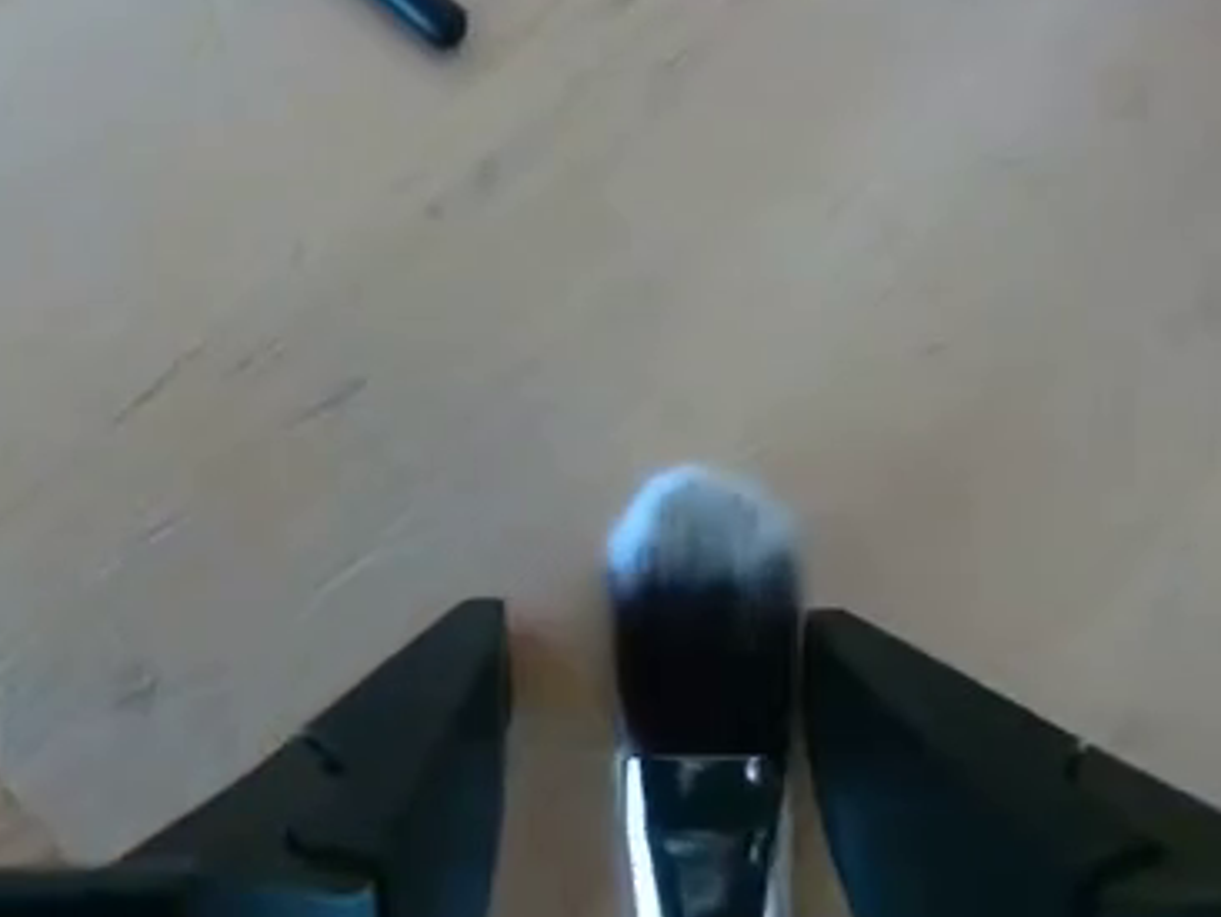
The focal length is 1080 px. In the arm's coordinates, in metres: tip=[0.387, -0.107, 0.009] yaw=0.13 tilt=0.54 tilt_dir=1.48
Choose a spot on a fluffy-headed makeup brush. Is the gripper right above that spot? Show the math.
Fluffy-headed makeup brush: at (705, 595)
Where the gripper would land: (663, 651)
Gap right in the image ≈ 0.003 m
Gap up in the image ≈ 0.006 m
Image right, in the arm's axes = (cos(yaw), sin(yaw)) = (cos(0.13), sin(0.13)) = (0.992, 0.130)
Image up, in the arm's axes = (-sin(yaw), cos(yaw)) = (-0.130, 0.992)
Move = gap right * image right + gap up * image up = 0.003 * (0.992, 0.130) + 0.006 * (-0.130, 0.992) = (0.002, 0.006) m
Goal = tip + move = (0.387, -0.107) + (0.002, 0.006) = (0.389, -0.101) m
Distance to move = sqrt(0.002^2 + 0.006^2) = 0.006 m
Lined up (within 0.02 m)? 0.006 < 0.02, so yes
